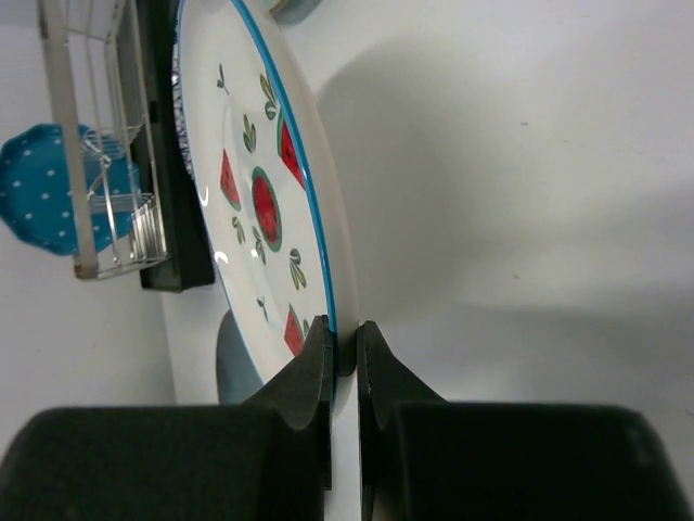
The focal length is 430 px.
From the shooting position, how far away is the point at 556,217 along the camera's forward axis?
0.17m

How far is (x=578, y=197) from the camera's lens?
160mm

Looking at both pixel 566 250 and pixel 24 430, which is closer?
pixel 24 430

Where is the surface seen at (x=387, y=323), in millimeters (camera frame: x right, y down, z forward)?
(20, 36, 264)

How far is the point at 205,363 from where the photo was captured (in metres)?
0.62

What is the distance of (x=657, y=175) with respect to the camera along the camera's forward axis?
0.455 feet

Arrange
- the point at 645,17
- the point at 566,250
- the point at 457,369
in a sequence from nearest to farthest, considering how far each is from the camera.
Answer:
the point at 645,17 → the point at 566,250 → the point at 457,369

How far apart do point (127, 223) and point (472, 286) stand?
23.16 inches

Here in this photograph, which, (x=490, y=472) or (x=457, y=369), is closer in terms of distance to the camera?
(x=490, y=472)

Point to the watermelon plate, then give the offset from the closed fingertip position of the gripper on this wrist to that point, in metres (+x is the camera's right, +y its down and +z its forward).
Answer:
(256,206), offset (-0.046, -0.051, 0.065)

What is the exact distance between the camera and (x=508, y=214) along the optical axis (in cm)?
18.7

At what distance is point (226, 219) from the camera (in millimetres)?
272

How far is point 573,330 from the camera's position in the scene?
16.7cm

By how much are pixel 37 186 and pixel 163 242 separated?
276 mm

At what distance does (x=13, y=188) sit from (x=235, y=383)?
455mm

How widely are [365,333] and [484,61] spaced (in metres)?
0.14

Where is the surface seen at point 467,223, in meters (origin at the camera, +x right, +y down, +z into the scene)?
(0.054, -0.020, 0.205)

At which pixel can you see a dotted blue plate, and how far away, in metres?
(43,185), 0.621 metres

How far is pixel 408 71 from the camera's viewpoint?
0.744ft
